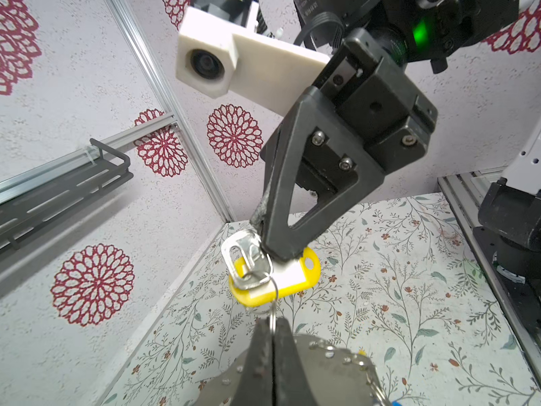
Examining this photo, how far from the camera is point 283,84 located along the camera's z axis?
14.7cm

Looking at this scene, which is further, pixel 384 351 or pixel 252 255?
pixel 384 351

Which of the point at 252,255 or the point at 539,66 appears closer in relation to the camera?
the point at 252,255

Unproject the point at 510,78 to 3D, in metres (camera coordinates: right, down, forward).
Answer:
(0.517, -0.251, 0.485)

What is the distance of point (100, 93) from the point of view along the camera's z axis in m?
0.609

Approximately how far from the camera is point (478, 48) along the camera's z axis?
1.560 ft

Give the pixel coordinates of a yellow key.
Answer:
[295, 277]

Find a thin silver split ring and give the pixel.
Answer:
[273, 312]

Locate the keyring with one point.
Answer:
(277,292)

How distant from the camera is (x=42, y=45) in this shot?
1.688ft

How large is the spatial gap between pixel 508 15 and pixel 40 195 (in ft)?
2.255

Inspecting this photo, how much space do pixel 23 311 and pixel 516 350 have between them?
0.802 meters

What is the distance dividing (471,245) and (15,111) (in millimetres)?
945

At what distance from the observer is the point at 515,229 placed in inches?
12.03

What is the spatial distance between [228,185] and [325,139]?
79.5 cm

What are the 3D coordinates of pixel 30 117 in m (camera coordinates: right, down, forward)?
(-0.506, -0.168, 0.479)

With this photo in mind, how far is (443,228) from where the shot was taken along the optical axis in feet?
1.635

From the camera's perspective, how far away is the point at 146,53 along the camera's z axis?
70.9 cm

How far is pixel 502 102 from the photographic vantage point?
20.09 inches

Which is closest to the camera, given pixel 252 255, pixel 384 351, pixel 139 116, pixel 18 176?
pixel 252 255
